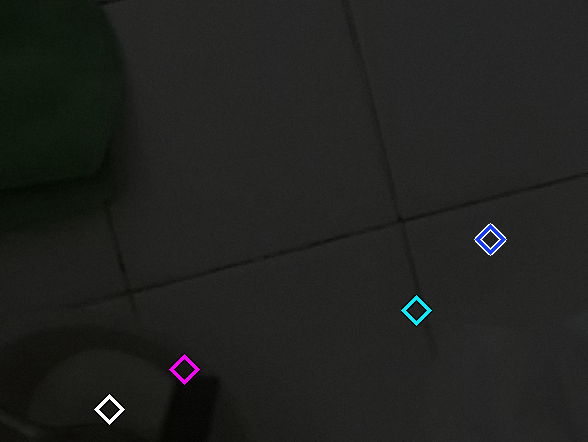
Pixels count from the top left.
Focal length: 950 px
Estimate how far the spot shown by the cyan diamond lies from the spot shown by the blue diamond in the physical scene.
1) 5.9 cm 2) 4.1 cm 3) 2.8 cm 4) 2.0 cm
2)
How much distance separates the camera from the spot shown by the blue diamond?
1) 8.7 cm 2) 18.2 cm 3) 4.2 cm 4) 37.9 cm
4)
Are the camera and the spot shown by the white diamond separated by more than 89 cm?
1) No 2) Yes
1)
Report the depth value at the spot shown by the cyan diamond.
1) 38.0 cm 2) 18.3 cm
1)
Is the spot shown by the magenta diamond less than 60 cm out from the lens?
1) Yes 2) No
1)
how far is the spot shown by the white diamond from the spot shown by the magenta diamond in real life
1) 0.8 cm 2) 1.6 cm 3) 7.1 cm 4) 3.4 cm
4)
